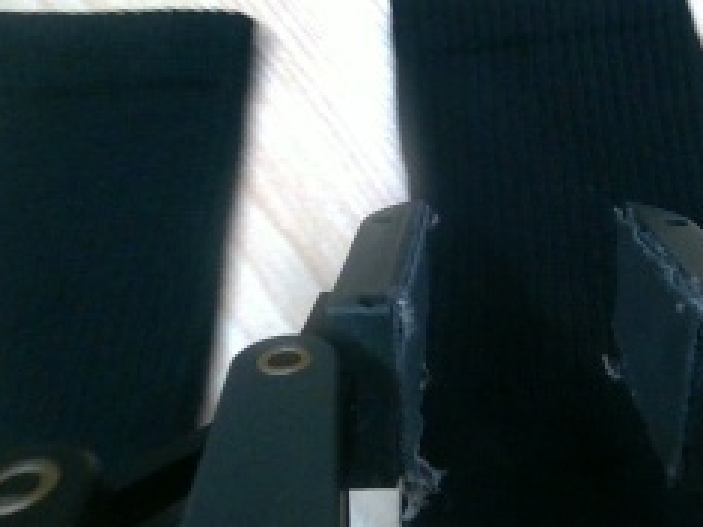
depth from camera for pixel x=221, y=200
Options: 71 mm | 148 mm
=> 148 mm
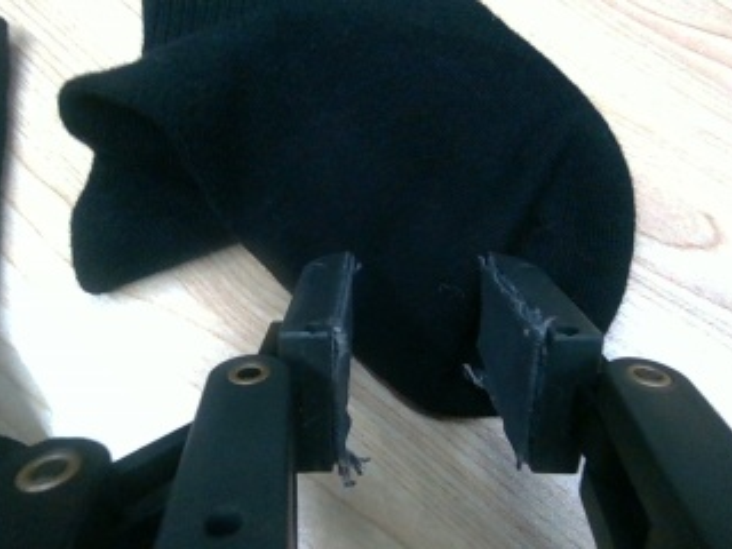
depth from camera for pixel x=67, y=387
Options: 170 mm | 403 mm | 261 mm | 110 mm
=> 110 mm
